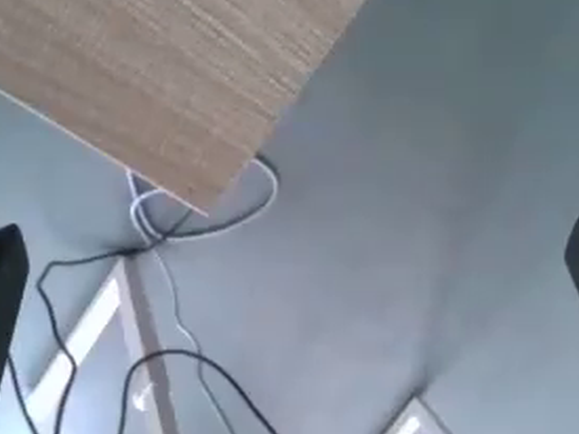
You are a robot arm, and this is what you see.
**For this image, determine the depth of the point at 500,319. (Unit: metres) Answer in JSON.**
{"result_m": 1.371}

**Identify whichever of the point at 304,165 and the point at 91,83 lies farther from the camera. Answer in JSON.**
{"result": "point at 304,165"}

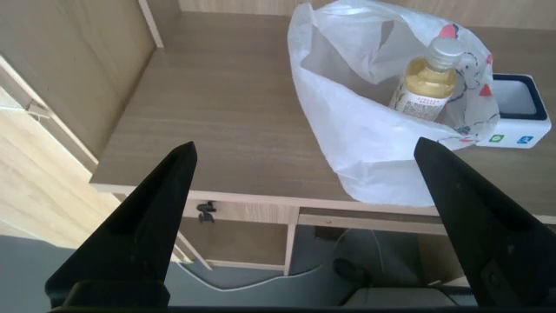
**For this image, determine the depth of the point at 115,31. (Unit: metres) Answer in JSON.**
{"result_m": 0.488}

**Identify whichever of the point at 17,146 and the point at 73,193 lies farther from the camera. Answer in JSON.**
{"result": "point at 73,193"}

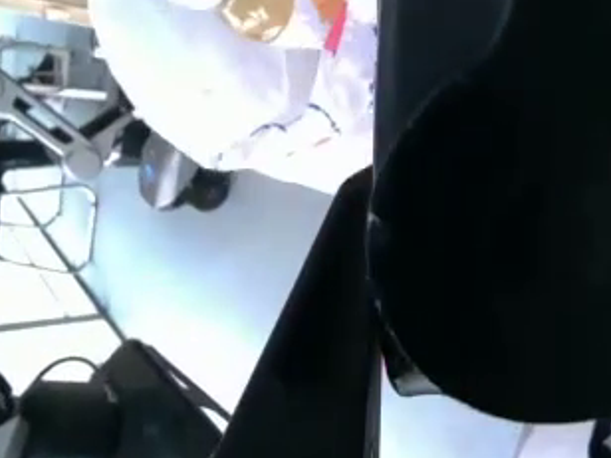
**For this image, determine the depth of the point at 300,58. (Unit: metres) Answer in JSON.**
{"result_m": 0.534}

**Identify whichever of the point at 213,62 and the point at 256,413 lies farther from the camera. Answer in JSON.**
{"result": "point at 213,62"}

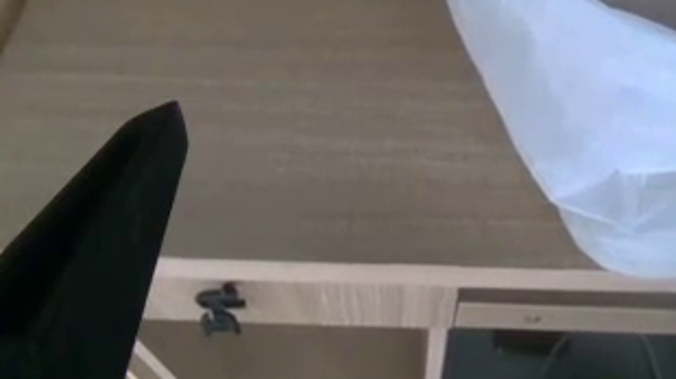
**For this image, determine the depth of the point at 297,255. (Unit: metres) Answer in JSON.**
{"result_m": 0.416}

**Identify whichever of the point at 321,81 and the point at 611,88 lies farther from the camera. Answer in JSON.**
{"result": "point at 321,81"}

